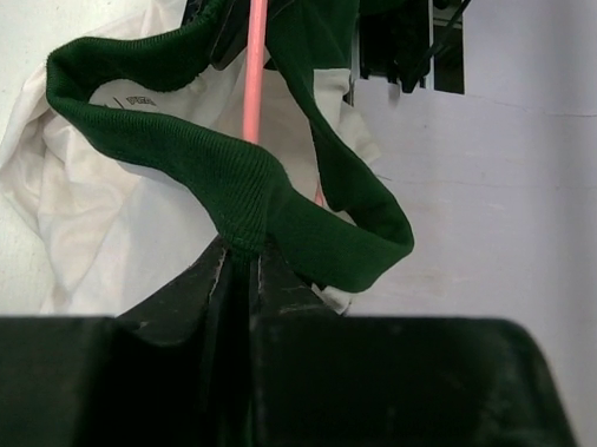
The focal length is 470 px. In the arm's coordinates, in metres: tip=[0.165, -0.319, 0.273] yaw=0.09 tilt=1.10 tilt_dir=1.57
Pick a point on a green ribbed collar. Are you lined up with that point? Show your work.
Green ribbed collar: at (240, 215)
Going straight down, the gripper lands at: (247, 242)
Gap right in the picture ≈ -0.006 m
Gap up in the picture ≈ 0.005 m
Picture right, in the arm's axes = (cos(yaw), sin(yaw)) = (cos(0.09), sin(0.09)) = (0.996, 0.090)
Picture up, in the arm's axes = (-sin(yaw), cos(yaw)) = (-0.090, 0.996)
Move = gap right · picture right + gap up · picture up = -0.006 · (0.996, 0.090) + 0.005 · (-0.090, 0.996) = (-0.006, 0.004) m
New position = tip + move = (0.165, -0.319) + (-0.006, 0.004) = (0.159, -0.315) m
Distance to move = √((-0.006)² + 0.004²) = 0.007 m
Lined up (within 0.02 m)? 0.007 < 0.02, so yes
